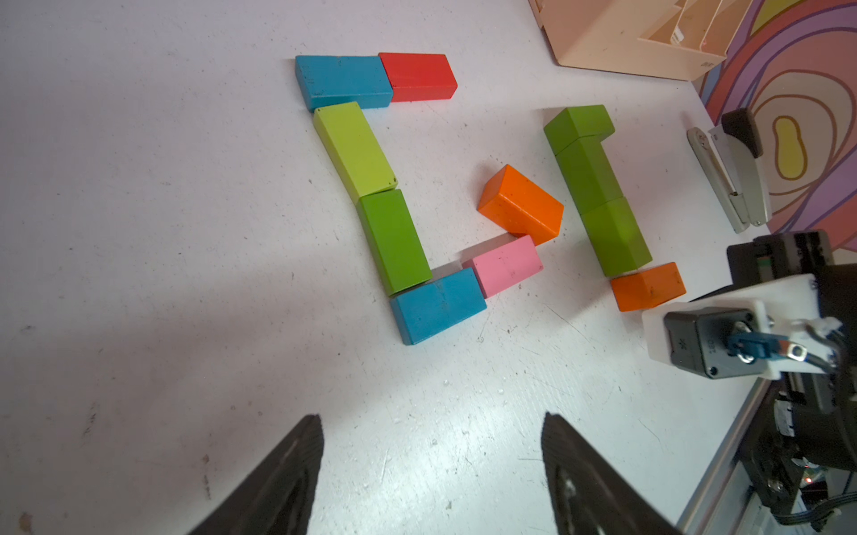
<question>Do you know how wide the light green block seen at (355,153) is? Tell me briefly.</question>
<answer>It's about 32 mm across.</answer>
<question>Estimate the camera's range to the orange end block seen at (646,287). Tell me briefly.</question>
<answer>257 mm, roughly.</answer>
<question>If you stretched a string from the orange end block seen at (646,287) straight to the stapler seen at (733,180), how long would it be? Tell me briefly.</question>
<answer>Roughly 304 mm in a straight line.</answer>
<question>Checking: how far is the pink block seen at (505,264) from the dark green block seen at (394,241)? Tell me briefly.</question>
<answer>About 85 mm, straight-line.</answer>
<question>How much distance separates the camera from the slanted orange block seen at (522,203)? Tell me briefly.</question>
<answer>It's roughly 223 mm from the lens.</answer>
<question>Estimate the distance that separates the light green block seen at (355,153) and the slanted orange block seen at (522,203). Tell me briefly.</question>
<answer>Around 123 mm, point to point.</answer>
